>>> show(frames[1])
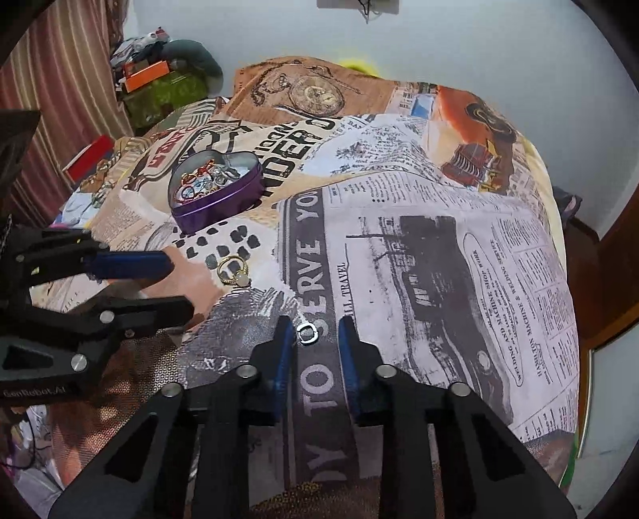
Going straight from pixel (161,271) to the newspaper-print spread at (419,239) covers 7 inches.
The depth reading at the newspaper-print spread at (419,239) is 7 inches.
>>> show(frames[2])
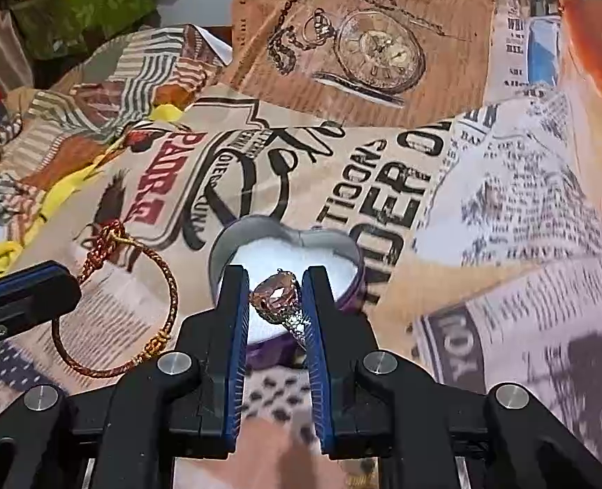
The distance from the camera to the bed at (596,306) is 9 inches.
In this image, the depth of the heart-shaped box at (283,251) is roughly 12 inches.
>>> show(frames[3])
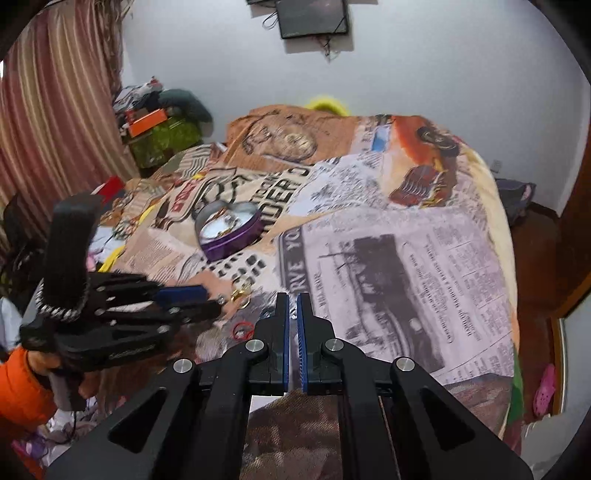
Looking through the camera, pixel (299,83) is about 46 inches away.
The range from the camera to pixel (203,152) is 41 inches.
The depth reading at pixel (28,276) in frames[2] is 6 inches.
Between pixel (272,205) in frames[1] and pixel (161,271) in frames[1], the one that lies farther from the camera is pixel (272,205) in frames[1].
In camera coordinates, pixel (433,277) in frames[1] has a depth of 6 inches.
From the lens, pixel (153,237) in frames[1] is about 8 inches away.
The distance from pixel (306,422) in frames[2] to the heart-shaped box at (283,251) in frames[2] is 5 inches.
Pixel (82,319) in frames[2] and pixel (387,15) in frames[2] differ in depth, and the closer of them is pixel (82,319) in frames[2].
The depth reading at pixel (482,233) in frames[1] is 7 inches.
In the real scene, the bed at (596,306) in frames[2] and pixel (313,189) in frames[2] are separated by 9 inches, point to point.
